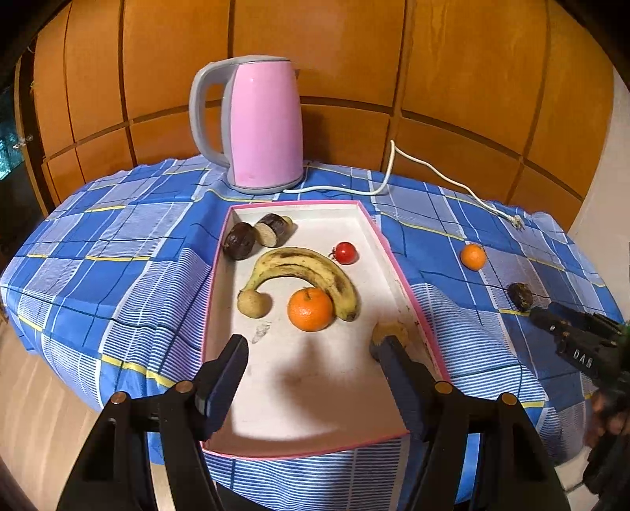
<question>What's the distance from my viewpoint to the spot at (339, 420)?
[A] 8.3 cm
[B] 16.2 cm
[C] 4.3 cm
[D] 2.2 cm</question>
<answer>B</answer>
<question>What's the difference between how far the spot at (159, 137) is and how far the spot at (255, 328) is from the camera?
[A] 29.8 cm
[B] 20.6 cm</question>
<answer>A</answer>
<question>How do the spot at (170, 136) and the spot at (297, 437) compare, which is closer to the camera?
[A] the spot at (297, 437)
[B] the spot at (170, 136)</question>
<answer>A</answer>
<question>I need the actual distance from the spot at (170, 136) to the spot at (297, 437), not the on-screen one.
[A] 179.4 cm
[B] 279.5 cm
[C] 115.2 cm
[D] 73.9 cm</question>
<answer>D</answer>
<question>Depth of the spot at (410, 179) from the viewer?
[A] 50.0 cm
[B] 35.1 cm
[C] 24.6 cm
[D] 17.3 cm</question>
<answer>A</answer>
